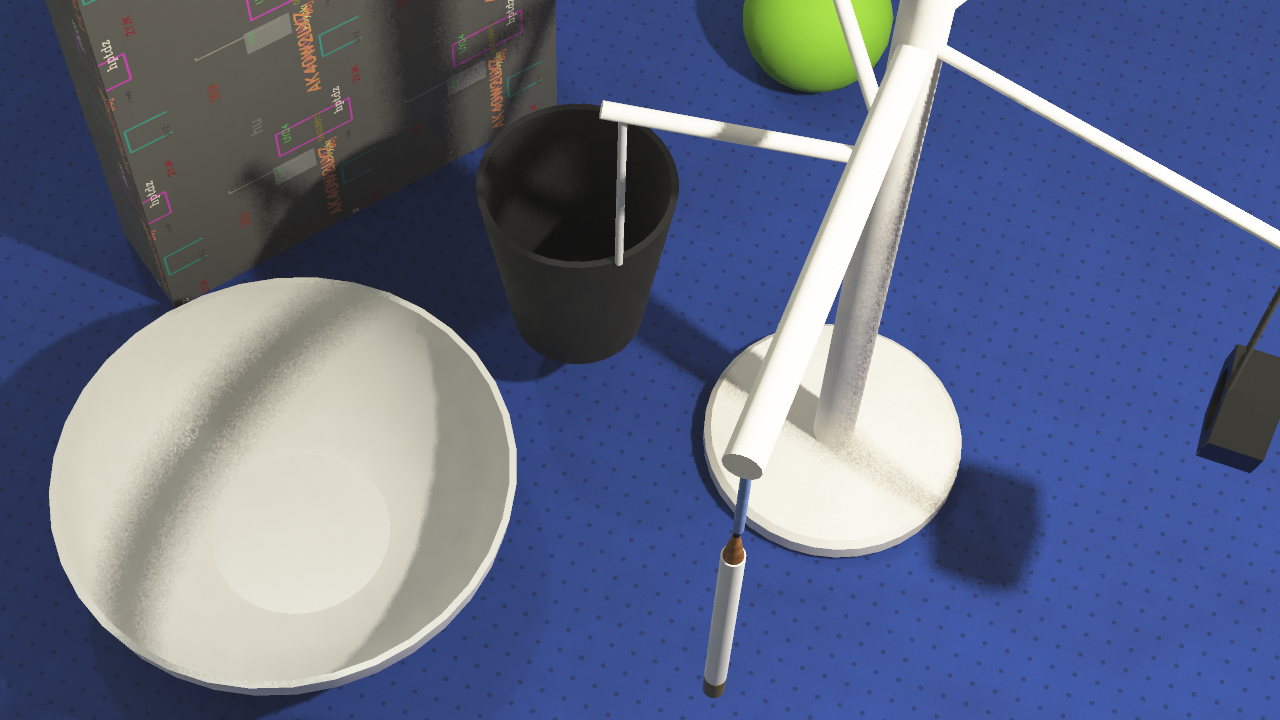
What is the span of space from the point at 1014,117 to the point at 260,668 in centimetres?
47.7

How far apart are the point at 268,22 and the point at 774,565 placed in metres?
0.33

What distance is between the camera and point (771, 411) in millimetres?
601

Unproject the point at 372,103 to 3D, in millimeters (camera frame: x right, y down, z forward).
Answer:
(-125, -120, 940)

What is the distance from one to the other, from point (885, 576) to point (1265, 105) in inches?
13.69

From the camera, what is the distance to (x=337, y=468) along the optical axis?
0.92m

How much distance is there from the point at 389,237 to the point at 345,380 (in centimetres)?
9.6

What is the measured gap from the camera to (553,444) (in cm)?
93.5

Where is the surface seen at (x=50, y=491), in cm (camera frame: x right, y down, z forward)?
(-24.8, 5.5, 84.5)

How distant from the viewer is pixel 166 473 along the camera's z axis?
0.91 metres

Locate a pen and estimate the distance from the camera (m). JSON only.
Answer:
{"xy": [724, 616], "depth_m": 0.697}

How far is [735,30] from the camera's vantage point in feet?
3.50

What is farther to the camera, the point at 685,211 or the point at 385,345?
the point at 685,211

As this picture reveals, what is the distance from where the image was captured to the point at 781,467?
0.92 m

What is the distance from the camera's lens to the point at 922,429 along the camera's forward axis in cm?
92.8

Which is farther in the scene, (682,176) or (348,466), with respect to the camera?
(682,176)

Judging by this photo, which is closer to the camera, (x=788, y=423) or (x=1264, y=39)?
(x=788, y=423)

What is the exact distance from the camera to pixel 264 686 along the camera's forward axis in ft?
2.63

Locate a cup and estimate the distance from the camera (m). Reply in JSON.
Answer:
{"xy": [574, 220], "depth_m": 0.911}
